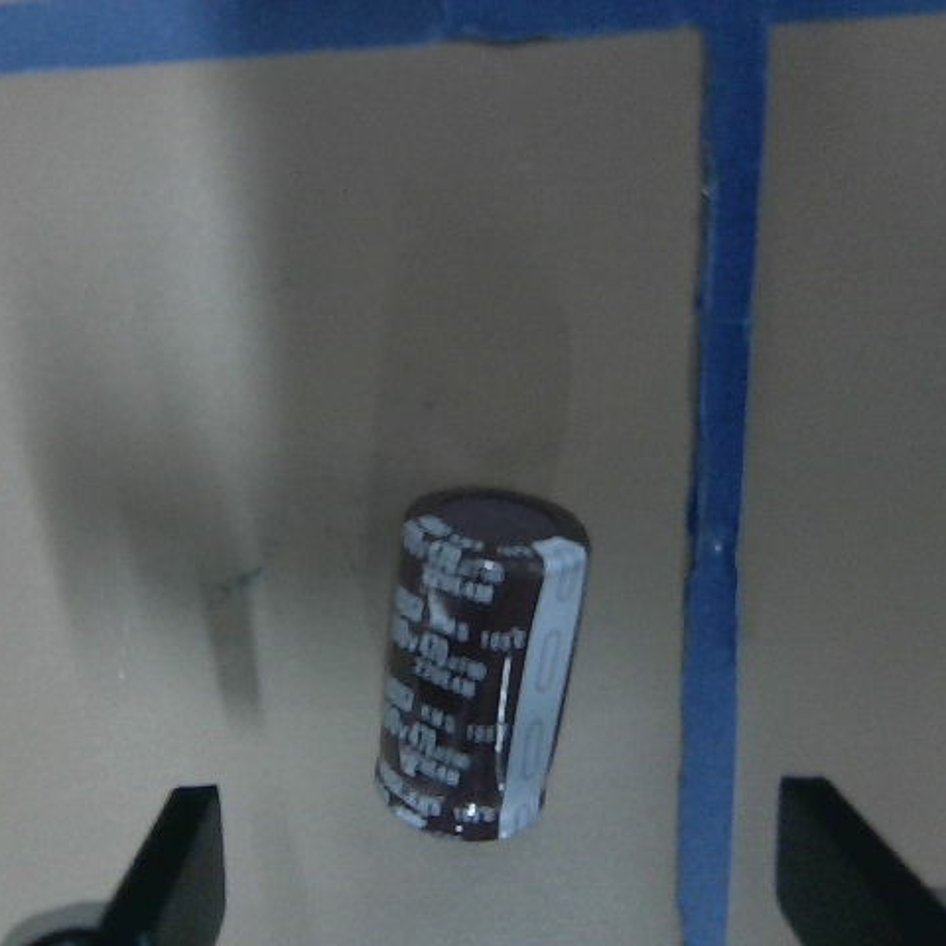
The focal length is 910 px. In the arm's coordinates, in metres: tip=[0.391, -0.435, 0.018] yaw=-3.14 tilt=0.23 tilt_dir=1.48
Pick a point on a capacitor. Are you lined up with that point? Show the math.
Capacitor: at (491, 560)
Where the gripper would land: (491, 803)
Error right in the image ≈ -0.002 m
Error up in the image ≈ 0.051 m
Image right, in the arm's axes = (cos(yaw), sin(yaw)) = (cos(-3.14), sin(-3.14)) = (-1.000, -0.002)
Image up, in the arm's axes = (-sin(yaw), cos(yaw)) = (0.002, -1.000)
Move = error right · image right + error up · image up = -0.002 · (-1.000, -0.002) + 0.051 · (0.002, -1.000) = (0.002, -0.051) m
New position = tip + move = (0.391, -0.435) + (0.002, -0.051) = (0.393, -0.486) m
Distance to move = √(0.002² + (-0.051)²) = 0.051 m
Lined up (within 0.02 m)? 0.051 ≥ 0.02, so no
